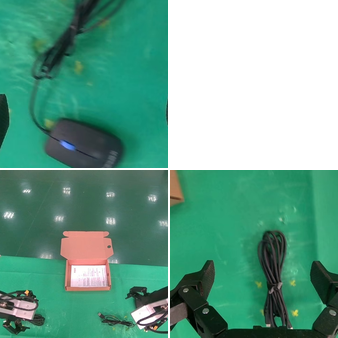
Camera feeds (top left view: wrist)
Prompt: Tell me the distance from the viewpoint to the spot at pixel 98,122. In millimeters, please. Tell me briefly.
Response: The z-distance from the camera to the spot at pixel 98,122 is 393 mm.

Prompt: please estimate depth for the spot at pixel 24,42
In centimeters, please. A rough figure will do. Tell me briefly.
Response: In this image, the depth of the spot at pixel 24,42 is roughly 33 cm.

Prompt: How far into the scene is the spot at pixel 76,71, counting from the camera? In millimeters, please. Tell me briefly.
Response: The camera is separated from the spot at pixel 76,71 by 360 mm.

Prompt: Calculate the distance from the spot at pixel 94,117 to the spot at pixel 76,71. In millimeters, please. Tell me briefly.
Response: From the spot at pixel 94,117 to the spot at pixel 76,71 it is 79 mm.

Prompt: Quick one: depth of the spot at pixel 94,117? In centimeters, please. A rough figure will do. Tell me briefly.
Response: In this image, the depth of the spot at pixel 94,117 is roughly 39 cm.

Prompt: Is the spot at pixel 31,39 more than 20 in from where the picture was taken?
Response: no

